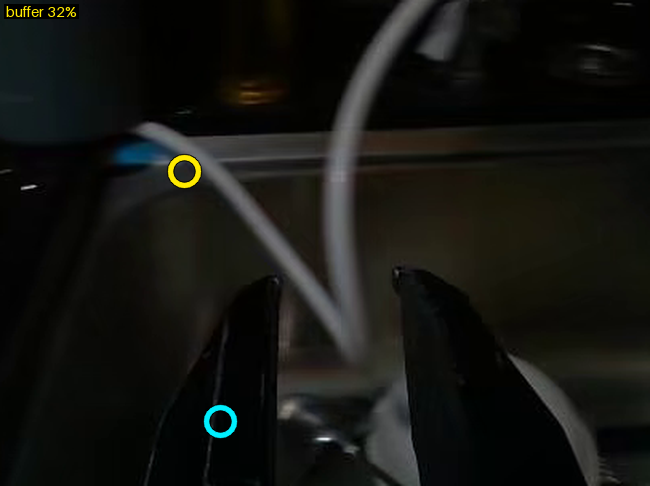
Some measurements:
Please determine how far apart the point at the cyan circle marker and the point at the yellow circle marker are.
14.3 inches

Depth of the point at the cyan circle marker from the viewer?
2.8 inches

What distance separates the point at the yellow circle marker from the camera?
16.6 inches

